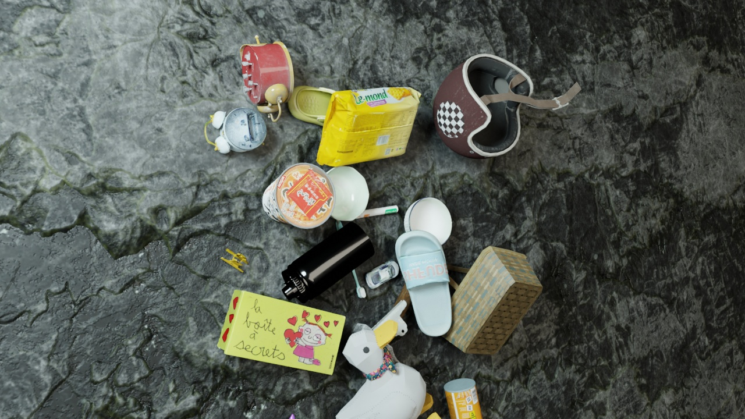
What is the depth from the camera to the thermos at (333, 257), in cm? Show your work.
Edges: (283, 294), (366, 234)
Actual span across the view ≈ 20.7 cm
Span in pixels = √((366 − 283)² + (294 − 234)²) = 102 px
Focal length ≈ 530 px
Depth = focal length × actual span / span in pixels = 530 × 20.7 / 102 = 107.6 cm
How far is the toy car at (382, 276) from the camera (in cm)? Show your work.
Edges: (366, 283), (398, 265)
Actual span across the view ≈ 8.1 cm
Span in pixels = √((398 − 366)² + (283 − 265)²) = 37 px
Depth = focal length × actual span / span in pixels = 530 × 8.1 / 37 = 116.0 cm
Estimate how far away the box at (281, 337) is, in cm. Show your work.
Edges: (224, 320), (339, 348)
Actual span across the view ≈ 23.0 cm
Span in pixels = √((339 − 224)² + (348 − 320)²) = 118 px
Depth = focal length × actual span / span in pixels = 530 × 23.0 / 118 = 103.3 cm
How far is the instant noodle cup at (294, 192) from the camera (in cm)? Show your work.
Edges: (262, 197), (334, 196)
Actual span across the view ≈ 14.1 cm
Span in pixels = √((334 − 262)² + (197 − 196)²) = 72 px
Depth = focal length × actual span / span in pixels = 530 × 14.1 / 72 = 103.8 cm
